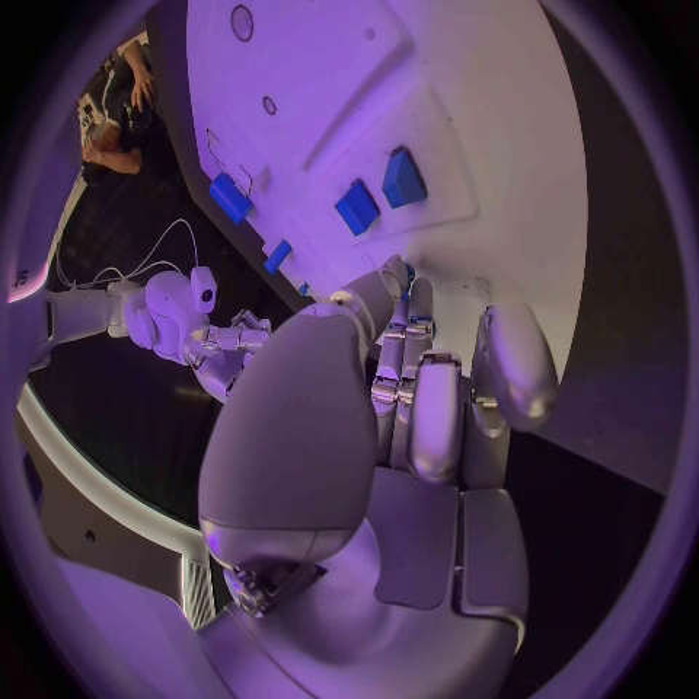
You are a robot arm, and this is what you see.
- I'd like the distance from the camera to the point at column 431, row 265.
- 5 in
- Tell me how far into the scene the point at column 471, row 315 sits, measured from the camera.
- 5 in
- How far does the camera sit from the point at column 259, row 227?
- 11 in
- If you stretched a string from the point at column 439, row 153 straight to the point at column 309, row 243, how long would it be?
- 7 in
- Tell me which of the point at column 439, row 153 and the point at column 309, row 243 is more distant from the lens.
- the point at column 309, row 243
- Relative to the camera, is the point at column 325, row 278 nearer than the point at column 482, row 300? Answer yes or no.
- no
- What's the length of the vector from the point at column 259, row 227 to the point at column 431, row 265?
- 11 in
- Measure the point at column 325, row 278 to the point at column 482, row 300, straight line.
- 8 in
